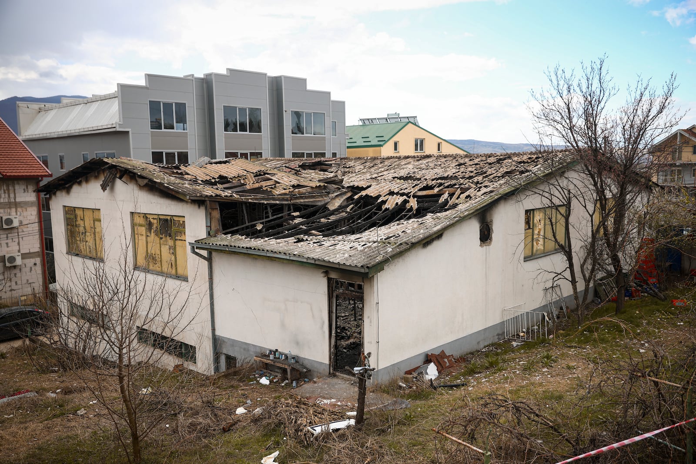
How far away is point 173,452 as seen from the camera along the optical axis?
7.66 meters

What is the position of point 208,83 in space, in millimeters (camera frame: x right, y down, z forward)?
(-9632, -10248, 34812)

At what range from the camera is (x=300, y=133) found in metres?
40.1

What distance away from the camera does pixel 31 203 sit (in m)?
24.8

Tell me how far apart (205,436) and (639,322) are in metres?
11.3

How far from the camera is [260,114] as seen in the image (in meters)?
37.2

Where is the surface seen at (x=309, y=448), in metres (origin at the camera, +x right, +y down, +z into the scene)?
(-0.56, 3.14, 7.29)

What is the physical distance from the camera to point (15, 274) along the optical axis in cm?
2416

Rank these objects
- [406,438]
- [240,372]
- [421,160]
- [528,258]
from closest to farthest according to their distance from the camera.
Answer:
[406,438]
[240,372]
[528,258]
[421,160]

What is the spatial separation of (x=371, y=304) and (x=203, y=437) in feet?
12.7

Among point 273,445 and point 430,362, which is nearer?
point 273,445

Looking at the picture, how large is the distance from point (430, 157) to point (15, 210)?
19.9 meters

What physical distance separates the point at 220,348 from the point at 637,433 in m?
9.87

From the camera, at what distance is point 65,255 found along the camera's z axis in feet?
62.6

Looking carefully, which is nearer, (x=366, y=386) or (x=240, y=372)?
(x=366, y=386)

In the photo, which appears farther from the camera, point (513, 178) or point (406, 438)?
point (513, 178)

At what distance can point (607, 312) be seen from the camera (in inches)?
580

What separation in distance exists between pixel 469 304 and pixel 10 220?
2212 cm

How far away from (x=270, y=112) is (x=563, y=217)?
27.6 meters

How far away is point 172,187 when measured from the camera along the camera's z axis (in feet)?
43.1

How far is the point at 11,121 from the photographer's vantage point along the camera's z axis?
64.0m

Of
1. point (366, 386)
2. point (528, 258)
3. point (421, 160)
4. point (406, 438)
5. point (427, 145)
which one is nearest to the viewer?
point (406, 438)

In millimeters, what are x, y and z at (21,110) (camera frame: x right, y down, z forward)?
(-25551, -9533, 39438)
